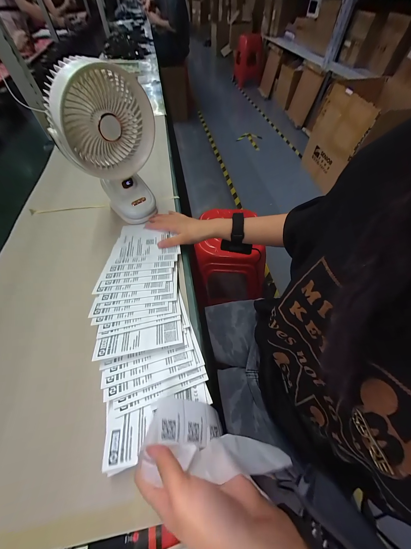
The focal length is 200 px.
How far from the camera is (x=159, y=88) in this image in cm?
103.1

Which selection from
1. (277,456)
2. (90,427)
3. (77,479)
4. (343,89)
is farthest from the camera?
(343,89)

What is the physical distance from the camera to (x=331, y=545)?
0.436 feet

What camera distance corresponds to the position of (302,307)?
0.705 ft

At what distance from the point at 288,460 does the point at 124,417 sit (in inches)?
7.44

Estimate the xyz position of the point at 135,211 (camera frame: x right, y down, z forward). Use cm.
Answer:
(-15.4, -13.8, 43.4)

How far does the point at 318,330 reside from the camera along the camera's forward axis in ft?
0.659

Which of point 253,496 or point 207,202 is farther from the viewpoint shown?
point 207,202

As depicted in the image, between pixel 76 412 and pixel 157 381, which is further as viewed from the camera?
pixel 76 412

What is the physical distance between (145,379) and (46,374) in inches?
21.09

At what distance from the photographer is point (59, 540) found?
0.199m

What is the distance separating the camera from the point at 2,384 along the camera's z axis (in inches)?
20.79

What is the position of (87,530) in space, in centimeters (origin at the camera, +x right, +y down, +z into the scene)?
(-12.2, 26.4, 20.3)

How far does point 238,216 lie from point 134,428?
37.1 cm

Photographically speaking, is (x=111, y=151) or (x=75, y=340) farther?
(x=75, y=340)

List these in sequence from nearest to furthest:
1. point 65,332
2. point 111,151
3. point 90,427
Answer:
point 111,151 → point 90,427 → point 65,332

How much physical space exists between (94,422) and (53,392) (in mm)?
147

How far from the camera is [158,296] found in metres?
0.315

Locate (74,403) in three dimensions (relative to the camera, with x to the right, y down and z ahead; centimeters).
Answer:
(-38.2, 37.6, 57.7)

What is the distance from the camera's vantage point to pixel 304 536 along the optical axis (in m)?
0.153

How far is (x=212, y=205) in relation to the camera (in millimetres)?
1738

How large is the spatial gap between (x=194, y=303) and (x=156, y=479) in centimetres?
21.4

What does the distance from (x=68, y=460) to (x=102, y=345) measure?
0.467 meters
